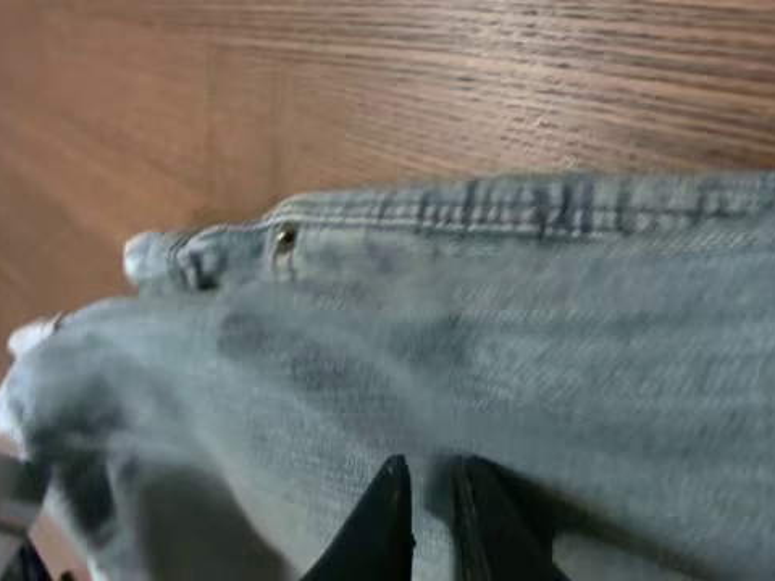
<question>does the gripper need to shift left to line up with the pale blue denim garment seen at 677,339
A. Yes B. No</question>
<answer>B. No</answer>
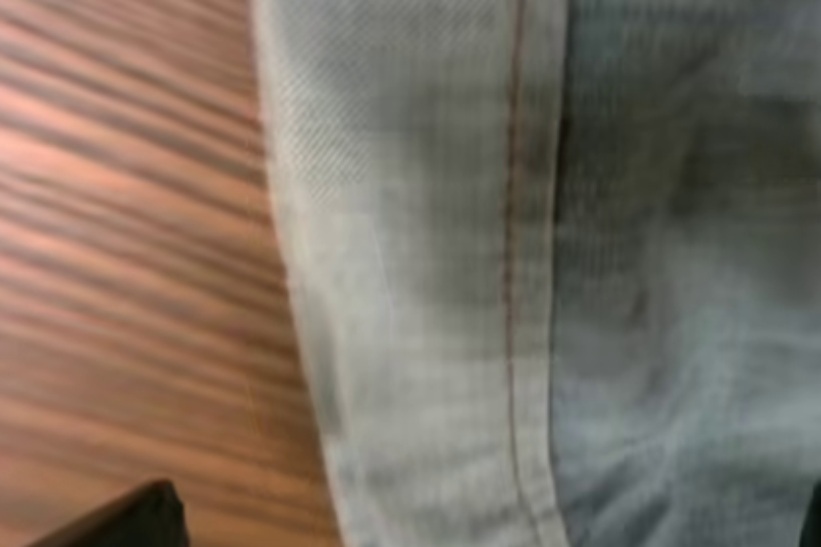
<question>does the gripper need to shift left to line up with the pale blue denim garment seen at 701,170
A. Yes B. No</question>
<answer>B. No</answer>
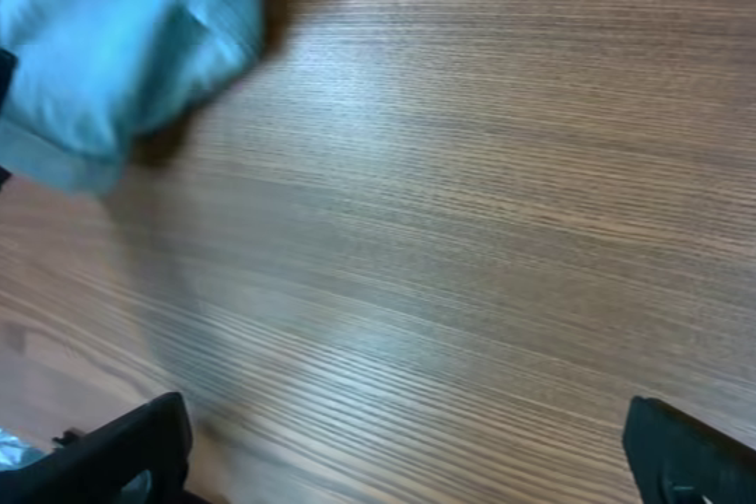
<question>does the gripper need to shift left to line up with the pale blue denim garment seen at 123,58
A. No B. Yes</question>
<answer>B. Yes</answer>
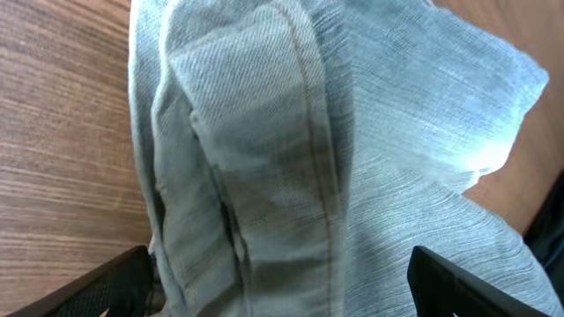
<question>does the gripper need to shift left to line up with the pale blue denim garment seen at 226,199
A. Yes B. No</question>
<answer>A. Yes</answer>
